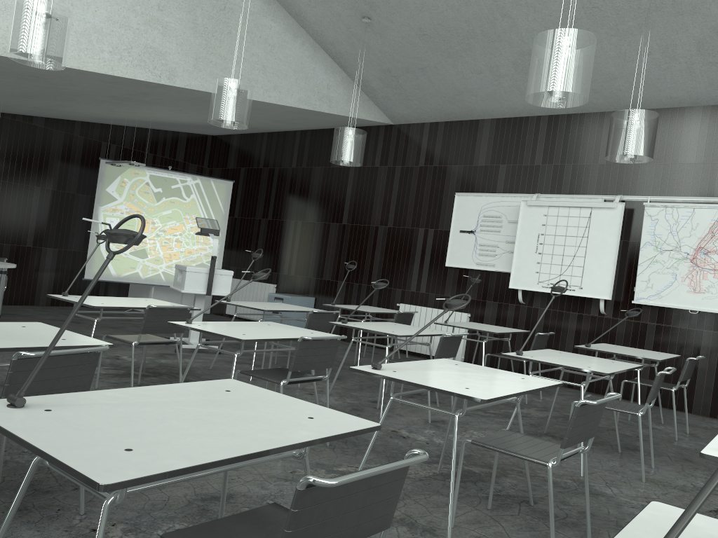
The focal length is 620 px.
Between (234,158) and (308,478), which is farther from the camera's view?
(234,158)

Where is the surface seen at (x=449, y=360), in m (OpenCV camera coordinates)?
(0.51, 0.52, 3.52)

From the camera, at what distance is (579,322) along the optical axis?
23.6 feet

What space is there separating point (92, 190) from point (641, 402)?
8290 mm

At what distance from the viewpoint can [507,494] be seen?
3357 millimetres

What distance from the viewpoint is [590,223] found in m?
7.00

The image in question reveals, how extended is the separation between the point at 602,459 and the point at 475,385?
2.08m

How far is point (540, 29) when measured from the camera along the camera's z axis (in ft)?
20.6

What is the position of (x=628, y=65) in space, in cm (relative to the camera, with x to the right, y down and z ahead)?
(277, -210, 640)

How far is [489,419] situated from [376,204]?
462 cm

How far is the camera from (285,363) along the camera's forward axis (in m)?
6.68

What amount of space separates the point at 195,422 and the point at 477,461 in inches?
104

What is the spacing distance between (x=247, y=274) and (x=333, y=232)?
197 centimetres

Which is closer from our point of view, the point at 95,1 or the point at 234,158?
the point at 95,1

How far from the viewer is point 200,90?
637 centimetres

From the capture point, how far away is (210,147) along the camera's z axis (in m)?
11.5

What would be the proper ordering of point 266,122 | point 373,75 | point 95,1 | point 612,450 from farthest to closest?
point 266,122
point 373,75
point 95,1
point 612,450

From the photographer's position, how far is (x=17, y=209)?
8.89 meters

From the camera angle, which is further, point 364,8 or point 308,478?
point 364,8

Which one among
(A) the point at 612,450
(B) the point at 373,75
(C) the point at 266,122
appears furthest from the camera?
(C) the point at 266,122

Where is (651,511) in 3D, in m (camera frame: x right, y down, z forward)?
(0.65, 0.54, 1.38)

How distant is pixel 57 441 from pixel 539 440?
7.18 ft

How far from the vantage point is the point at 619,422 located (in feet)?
18.3
